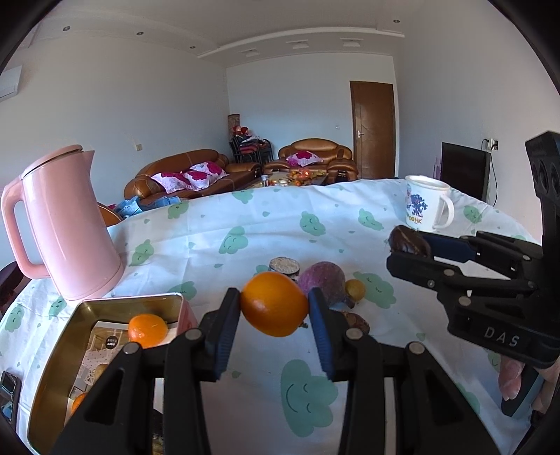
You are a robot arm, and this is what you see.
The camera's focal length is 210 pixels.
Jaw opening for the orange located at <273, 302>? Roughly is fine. Around 4 centimeters across.
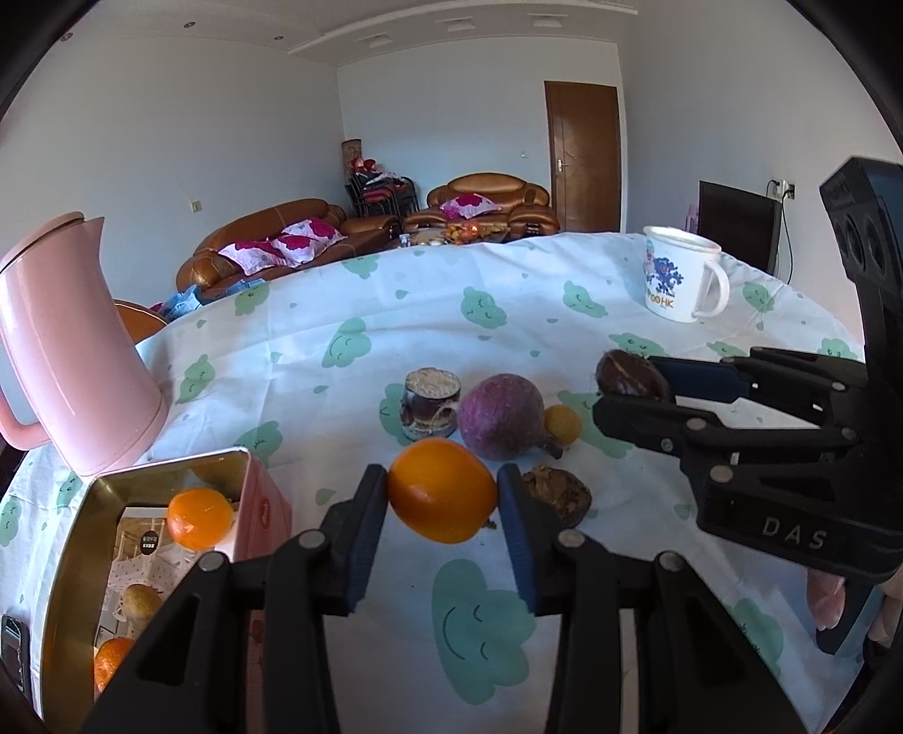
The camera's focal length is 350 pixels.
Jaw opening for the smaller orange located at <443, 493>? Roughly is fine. Around 4 centimeters across.
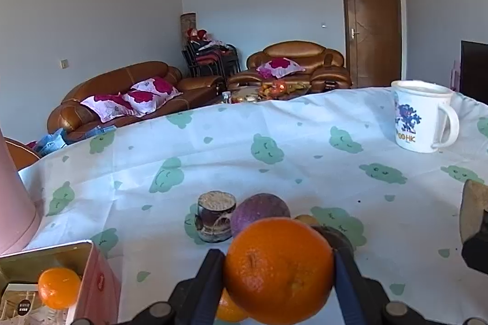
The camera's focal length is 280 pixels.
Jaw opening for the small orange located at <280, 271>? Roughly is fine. Around 4 centimeters across.
